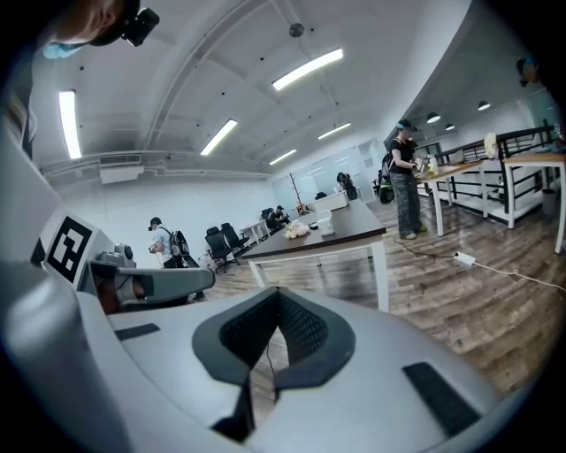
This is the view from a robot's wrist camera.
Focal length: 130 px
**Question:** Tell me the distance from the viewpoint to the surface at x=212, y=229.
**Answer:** Approximately 353.8cm

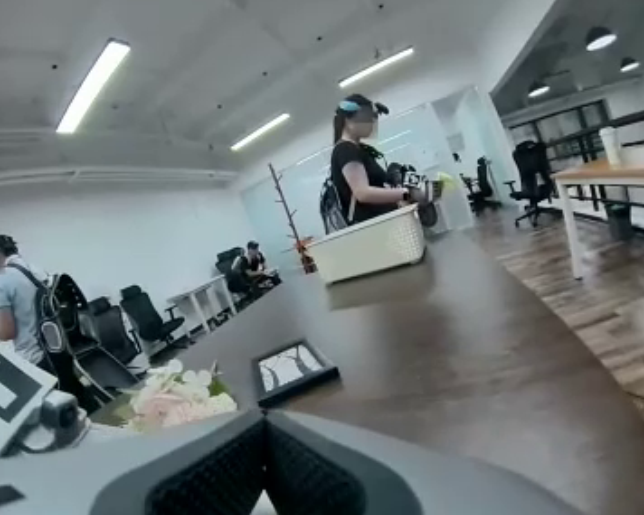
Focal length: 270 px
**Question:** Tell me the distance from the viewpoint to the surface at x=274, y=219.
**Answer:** Approximately 555.8cm

